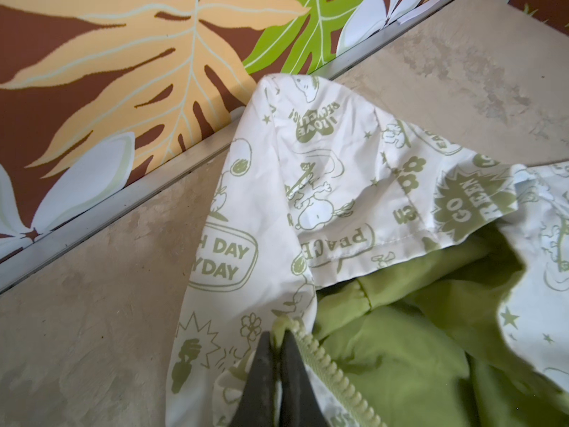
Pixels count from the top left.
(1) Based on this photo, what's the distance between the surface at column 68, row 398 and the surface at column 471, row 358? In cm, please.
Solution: Approximately 26.6 centimetres.
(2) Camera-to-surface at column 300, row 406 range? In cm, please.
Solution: Approximately 6.1 centimetres.
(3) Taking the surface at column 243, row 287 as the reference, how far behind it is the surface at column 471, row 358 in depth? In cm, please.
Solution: Approximately 3.2 centimetres.
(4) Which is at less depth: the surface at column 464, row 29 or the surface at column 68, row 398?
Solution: The surface at column 68, row 398.
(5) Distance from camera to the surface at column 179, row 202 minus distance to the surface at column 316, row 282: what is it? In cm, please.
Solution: Approximately 4.6 centimetres.
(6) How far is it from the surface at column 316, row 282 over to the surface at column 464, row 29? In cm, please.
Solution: Approximately 42.0 centimetres.
